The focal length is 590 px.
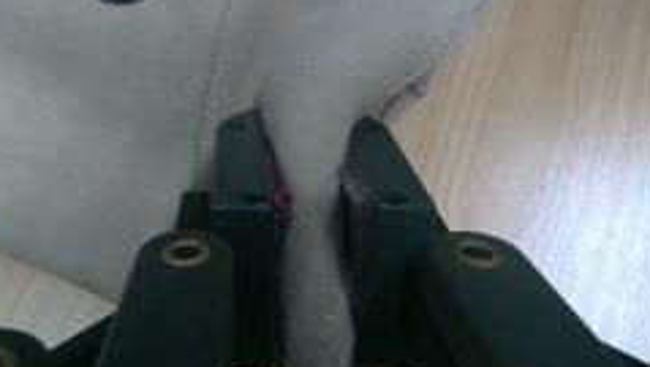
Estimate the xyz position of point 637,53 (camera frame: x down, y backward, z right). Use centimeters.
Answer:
(-4.3, -20.2, 10.0)

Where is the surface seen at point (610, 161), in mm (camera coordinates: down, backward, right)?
(-7, -191, 85)

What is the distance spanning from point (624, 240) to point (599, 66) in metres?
0.06

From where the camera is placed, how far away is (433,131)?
0.20 metres

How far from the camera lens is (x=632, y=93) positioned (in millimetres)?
198

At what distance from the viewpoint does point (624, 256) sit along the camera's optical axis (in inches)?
7.13

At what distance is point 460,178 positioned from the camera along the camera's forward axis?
0.623 feet

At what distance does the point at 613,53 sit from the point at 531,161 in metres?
0.05

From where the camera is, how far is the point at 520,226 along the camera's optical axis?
0.18m

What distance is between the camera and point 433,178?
0.19 m

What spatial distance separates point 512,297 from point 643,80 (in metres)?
0.16

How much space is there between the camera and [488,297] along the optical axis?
67mm

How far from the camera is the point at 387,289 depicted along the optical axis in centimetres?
7.9

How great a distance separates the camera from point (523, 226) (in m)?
0.18

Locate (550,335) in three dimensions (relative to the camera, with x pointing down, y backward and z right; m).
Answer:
(0.015, -0.061, 0.021)

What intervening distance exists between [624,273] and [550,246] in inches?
0.78
